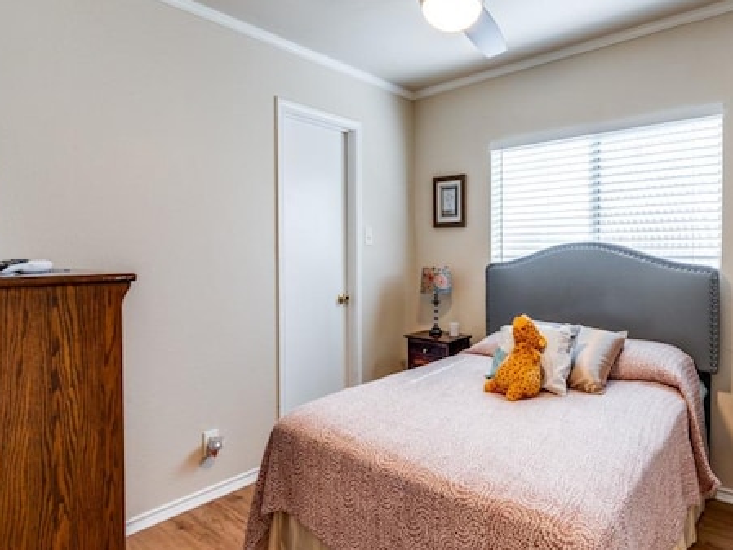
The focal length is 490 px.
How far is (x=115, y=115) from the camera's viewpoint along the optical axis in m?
2.46

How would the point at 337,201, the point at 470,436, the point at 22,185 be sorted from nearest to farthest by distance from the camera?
1. the point at 470,436
2. the point at 22,185
3. the point at 337,201

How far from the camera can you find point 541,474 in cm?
138

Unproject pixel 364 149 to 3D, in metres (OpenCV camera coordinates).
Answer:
(0.01, -0.94, 3.64)

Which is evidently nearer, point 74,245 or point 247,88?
point 74,245

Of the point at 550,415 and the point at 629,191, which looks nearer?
the point at 550,415

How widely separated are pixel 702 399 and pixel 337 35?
114 inches

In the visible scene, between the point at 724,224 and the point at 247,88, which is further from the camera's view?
the point at 247,88

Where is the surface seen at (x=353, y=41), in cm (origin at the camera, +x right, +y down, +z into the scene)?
(-7, -147, 305)

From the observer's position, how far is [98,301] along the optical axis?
43.9 inches

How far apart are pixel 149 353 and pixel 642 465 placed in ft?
7.39

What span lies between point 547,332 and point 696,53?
176 cm

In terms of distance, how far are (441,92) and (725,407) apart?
2883 millimetres

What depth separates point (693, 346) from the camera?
2.42 metres

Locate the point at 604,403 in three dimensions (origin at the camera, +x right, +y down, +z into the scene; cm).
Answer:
(102, 55, 197)

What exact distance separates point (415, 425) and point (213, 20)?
2.39 m

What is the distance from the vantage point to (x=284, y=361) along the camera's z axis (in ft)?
10.7

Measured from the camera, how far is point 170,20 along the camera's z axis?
8.58 feet

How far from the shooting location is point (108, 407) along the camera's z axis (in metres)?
1.12

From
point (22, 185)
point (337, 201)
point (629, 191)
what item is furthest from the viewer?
point (337, 201)

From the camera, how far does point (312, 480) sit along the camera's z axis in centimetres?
180

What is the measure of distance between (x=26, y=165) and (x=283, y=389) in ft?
5.88

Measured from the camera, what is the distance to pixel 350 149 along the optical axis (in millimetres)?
3607
